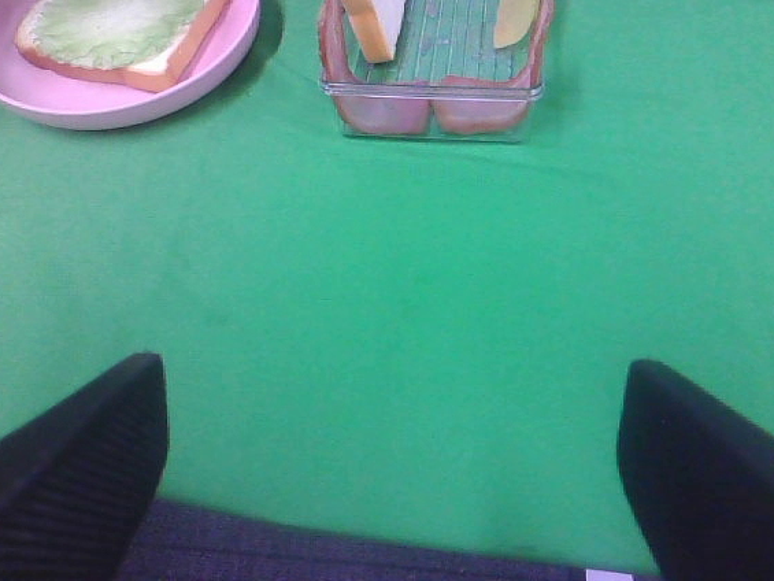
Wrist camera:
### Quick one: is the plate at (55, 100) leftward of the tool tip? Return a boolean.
True

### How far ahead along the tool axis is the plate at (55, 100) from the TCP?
37.6 centimeters

